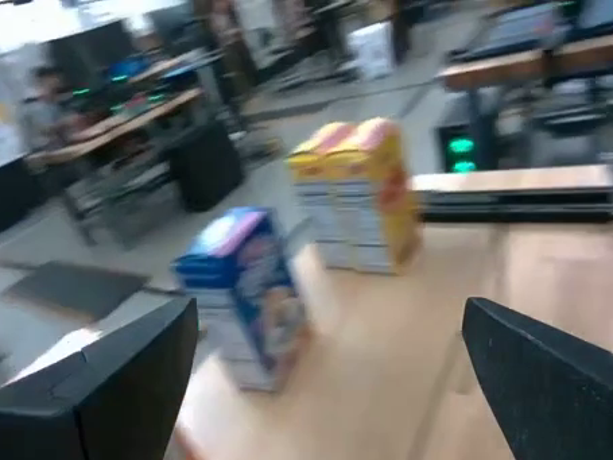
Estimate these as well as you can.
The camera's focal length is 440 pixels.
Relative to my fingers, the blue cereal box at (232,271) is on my left.
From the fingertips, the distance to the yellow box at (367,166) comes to ten inches.
